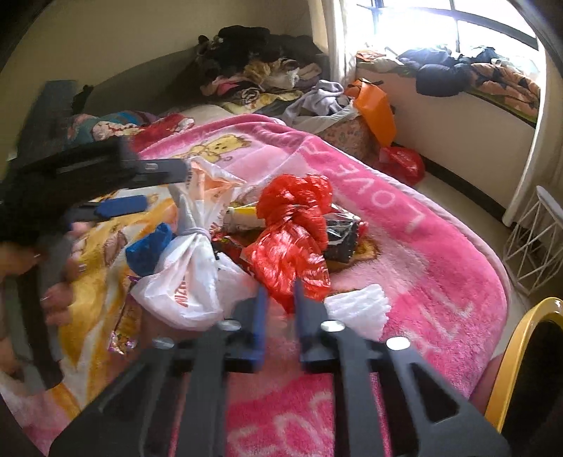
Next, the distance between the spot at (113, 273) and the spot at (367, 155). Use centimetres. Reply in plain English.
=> Estimated: 150.2 cm.
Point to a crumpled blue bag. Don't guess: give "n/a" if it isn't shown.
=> (150, 251)
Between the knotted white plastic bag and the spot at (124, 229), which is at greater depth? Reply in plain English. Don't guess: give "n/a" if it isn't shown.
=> The spot at (124, 229), by depth.
